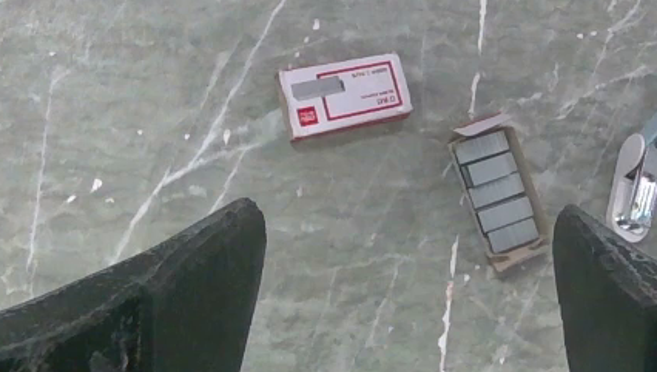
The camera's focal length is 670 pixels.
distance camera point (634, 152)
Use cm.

39.0 cm

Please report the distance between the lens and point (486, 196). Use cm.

38.1 cm

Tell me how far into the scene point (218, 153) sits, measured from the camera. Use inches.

14.5 in

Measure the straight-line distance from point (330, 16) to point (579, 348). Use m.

0.302 m

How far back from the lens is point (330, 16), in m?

0.389 m

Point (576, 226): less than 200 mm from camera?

yes

